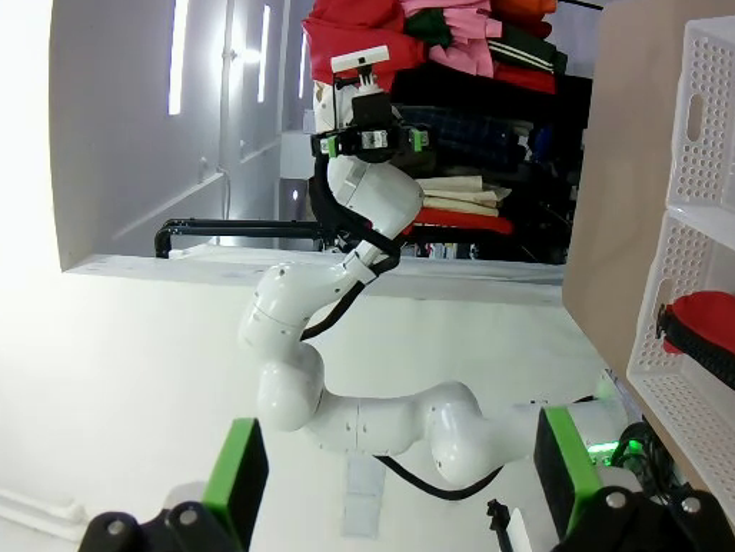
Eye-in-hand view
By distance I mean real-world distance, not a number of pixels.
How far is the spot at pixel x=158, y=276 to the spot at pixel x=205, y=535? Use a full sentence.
A string stretched from the spot at pixel x=158, y=276 to the spot at pixel x=205, y=535 would measure 80.9 in.
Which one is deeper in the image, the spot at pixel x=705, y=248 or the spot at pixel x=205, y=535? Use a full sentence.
Between the spot at pixel x=205, y=535 and the spot at pixel x=705, y=248, the object deeper in the scene is the spot at pixel x=705, y=248.
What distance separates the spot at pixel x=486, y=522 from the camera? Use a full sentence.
In camera coordinates, the spot at pixel x=486, y=522 has a depth of 97.1 in.
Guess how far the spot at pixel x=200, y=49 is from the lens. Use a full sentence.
Looking through the camera, the spot at pixel x=200, y=49 is about 126.2 in away.
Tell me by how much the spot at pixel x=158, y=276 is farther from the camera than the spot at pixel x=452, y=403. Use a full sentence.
The spot at pixel x=158, y=276 is more remote from the camera than the spot at pixel x=452, y=403 by 41.7 in.
